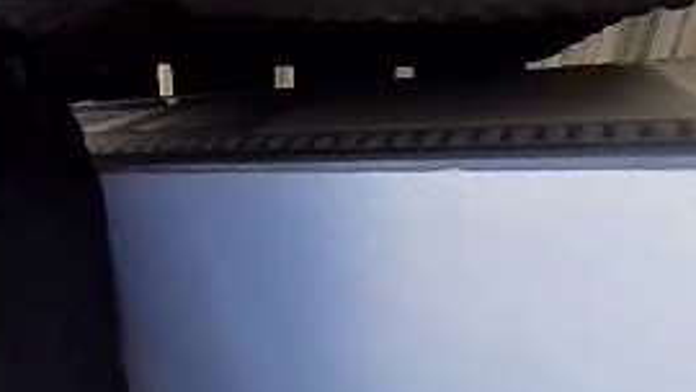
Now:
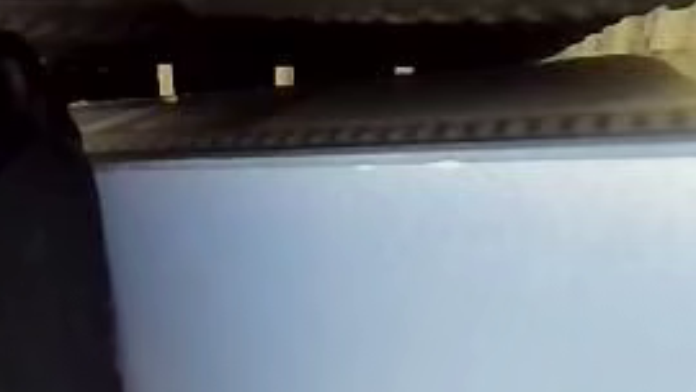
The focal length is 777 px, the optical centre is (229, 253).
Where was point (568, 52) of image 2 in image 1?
on the gripper
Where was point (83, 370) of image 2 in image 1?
on the gripper
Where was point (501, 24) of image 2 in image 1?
on the gripper
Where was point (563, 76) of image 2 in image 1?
on the gripper
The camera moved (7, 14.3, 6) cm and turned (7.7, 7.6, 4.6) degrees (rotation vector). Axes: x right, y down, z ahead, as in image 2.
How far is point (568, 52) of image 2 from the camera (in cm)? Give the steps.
Match in image 1: it moves with the camera, so can't triangulate
Estimated depth ≈ 7.0 cm
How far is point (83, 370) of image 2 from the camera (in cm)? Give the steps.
Match in image 1: it moves with the camera, so can't triangulate
Estimated depth ≈ 7.0 cm
